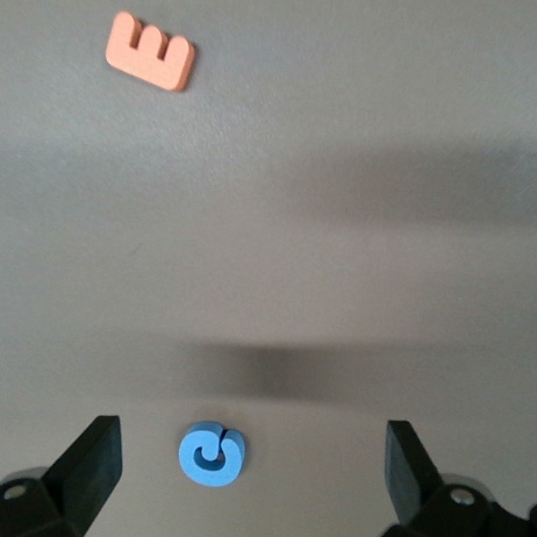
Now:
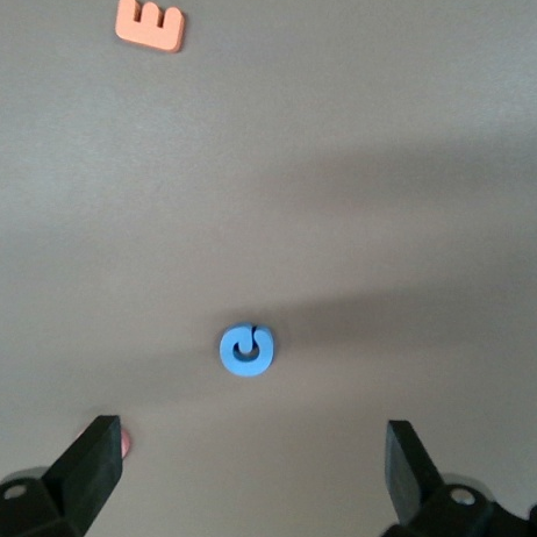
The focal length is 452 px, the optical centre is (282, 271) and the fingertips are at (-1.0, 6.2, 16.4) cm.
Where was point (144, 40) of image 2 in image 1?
[140, 72]
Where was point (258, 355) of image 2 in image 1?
[223, 465]
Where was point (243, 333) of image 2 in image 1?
[209, 437]
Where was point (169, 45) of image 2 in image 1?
[169, 83]
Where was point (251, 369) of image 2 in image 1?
[214, 478]
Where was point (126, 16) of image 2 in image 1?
[120, 40]
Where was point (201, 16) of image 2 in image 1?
[215, 49]
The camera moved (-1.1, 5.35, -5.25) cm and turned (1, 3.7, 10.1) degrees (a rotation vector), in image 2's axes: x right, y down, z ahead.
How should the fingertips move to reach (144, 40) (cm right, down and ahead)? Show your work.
In image 1: (140, 72)
Lens distortion: small
Without the rotation = (140, 72) rotated by (-1, -3.7, -10.1) degrees = (76, 107)
Disparity in x = 76 - 144 = -68 px
Pixels from centre = 76 - 282 = -206 px
Depth = (focal length × move right - pixels from centre × move ahead) / disparity = (452 × (-1.1) - (-206) × (-5.25)) / (-68) = (-497.2 - 1081.5) / (-68) = -1578.7 / (-68) = 23.2 cm
Right of the camera ≈ -7.2 cm
Down from the camera ≈ -12.0 cm
From the fingertips = (right, down, depth) - fingertips = (-7.2, -12.0, 23.2) - (-1.0, 6.2, 16.4) = (-6.2, -18.2, 6.8) cm
Is that point where the fingertips would close? no
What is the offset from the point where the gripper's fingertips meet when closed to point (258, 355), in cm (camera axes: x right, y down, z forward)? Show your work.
In image 1: (223, 465)
Lens distortion: small
Without the rotation = (223, 465) rotated by (-1, -3.7, -10.1) degrees = (229, 486)
Disparity in y = 486 - 355 = 131 px
Pixels from centre = 486 - 271 = 215 px
Depth = (focal length × move down - pixels from centre × move ahead) / disparity = (452 × 5.35 - 215 × (-5.25)) / 131 = (2418.2 - (-1128.75)) / 131 = 3546.95 / 131 = 27.1 cm
Right of the camera = (x - centre x) × depth / focal length = (258 - 282) × 27.1 / 452 = -1.4 cm
Down from the camera = (y - centre y) × depth / focal length = (355 - 271) × 27.1 / 452 = 5.0 cm
From the fingertips = (right, down, depth) - fingertips = (-1.4, 5.0, 27.1) - (-1.0, 6.2, 16.4) = (-0.4, -1.2, 10.7) cm
Is that point where the fingertips would close? no
